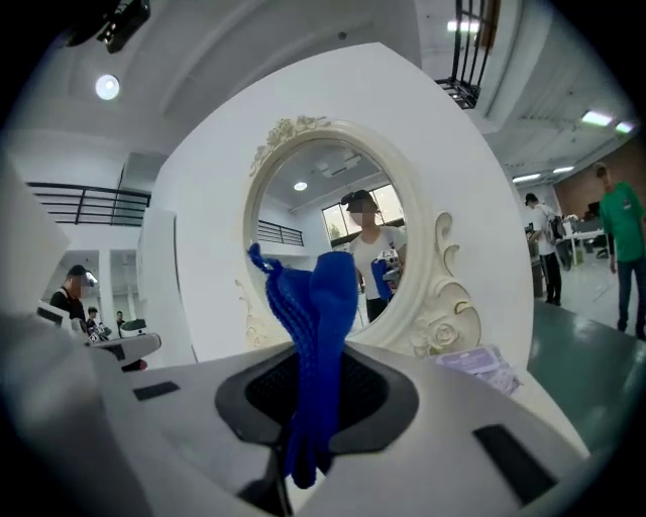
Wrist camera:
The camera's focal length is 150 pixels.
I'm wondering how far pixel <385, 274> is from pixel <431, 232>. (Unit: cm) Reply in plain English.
12.0 centimetres or so.
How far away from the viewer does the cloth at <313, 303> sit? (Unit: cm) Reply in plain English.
I'd estimate 9.2 centimetres.
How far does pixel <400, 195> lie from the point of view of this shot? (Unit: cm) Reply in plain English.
The depth is 26.4 centimetres.
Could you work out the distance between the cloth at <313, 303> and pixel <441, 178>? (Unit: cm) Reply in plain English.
Looks like 36.4 centimetres.
